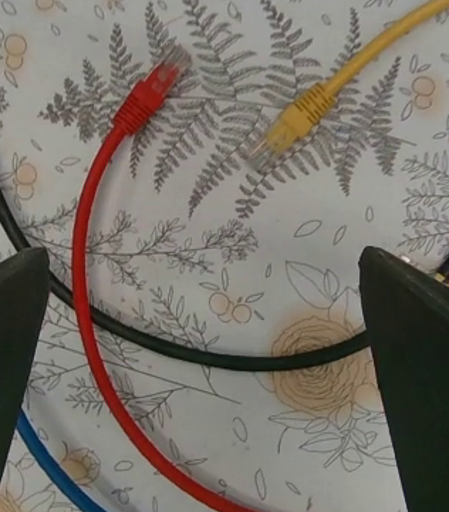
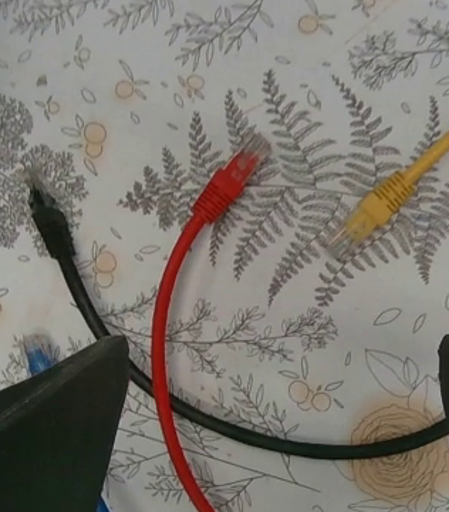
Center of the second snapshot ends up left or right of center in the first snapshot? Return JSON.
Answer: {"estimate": "left"}
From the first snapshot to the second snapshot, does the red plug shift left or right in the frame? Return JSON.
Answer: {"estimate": "right"}
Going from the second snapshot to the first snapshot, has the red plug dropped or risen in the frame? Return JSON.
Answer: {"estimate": "risen"}
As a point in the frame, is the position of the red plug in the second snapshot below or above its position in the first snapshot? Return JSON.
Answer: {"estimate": "below"}
